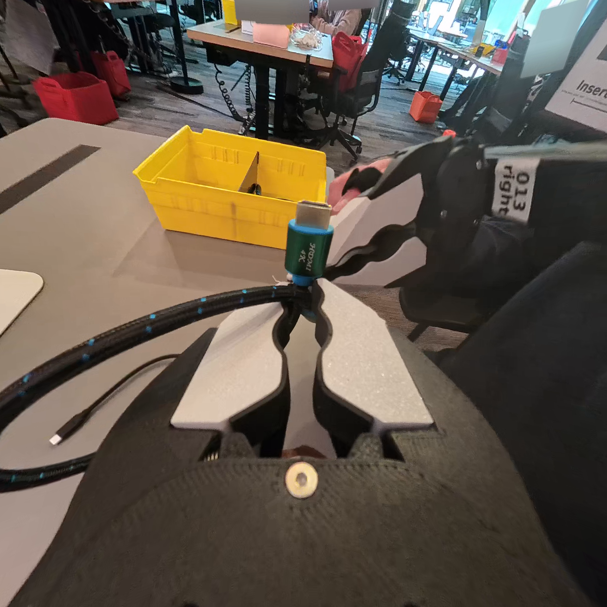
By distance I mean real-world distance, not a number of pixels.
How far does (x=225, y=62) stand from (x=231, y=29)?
0.20 meters

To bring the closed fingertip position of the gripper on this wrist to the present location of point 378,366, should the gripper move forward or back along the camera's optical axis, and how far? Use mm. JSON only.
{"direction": "back", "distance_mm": 65}

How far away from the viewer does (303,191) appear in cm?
57.0

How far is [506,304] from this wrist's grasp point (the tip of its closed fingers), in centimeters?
25.0

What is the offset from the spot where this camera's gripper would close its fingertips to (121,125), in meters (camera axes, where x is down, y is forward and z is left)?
(-1.545, 2.088, 1.597)

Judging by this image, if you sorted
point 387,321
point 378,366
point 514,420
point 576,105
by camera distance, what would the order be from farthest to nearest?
1. point 387,321
2. point 576,105
3. point 514,420
4. point 378,366

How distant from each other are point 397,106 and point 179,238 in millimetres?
5066

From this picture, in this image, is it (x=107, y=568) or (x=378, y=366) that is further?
(x=378, y=366)

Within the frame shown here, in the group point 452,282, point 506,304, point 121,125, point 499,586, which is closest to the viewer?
point 499,586

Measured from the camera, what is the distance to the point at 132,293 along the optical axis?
36.5 centimetres

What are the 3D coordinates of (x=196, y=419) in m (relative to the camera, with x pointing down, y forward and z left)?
(0.029, 0.064, 0.027)

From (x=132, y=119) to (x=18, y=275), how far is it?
284.7cm

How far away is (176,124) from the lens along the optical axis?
2.43 m

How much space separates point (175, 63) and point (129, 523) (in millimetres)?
5249

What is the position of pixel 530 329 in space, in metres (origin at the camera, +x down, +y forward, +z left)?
(0.024, 0.242, -0.216)

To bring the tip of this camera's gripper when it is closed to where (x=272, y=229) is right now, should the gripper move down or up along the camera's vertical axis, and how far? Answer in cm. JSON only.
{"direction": "up", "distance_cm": 11.5}

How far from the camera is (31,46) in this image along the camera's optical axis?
2.28m

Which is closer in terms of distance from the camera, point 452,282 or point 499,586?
point 499,586

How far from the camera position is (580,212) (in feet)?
0.44

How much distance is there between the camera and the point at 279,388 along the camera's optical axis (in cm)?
7.1

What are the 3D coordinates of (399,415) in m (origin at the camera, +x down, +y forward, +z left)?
(0.028, 0.064, -0.024)

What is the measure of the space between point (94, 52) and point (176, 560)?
3.84m

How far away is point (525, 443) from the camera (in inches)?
8.07

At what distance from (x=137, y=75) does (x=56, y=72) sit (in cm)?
83.6

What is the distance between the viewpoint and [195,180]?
1.811 ft

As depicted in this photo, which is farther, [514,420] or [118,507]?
[514,420]

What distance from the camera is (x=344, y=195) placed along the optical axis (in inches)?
7.82
